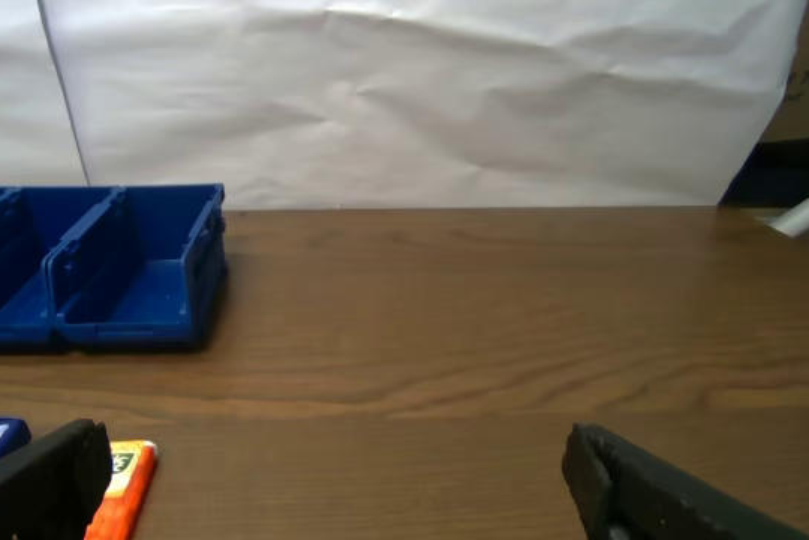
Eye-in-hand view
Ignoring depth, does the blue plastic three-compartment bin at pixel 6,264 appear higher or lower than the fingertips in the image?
higher
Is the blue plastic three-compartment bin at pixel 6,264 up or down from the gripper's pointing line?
down
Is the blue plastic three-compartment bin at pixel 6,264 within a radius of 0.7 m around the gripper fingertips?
yes
